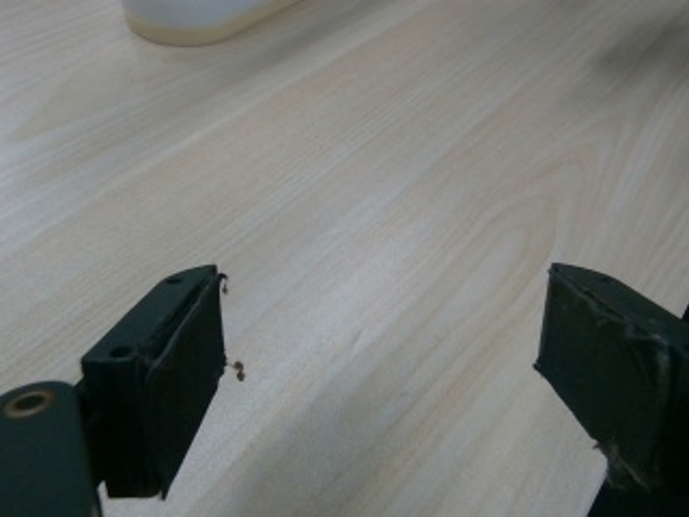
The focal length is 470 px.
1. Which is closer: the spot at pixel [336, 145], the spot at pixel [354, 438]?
the spot at pixel [354, 438]
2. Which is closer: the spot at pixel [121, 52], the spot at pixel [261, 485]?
the spot at pixel [261, 485]
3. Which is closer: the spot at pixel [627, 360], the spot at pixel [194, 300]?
the spot at pixel [627, 360]
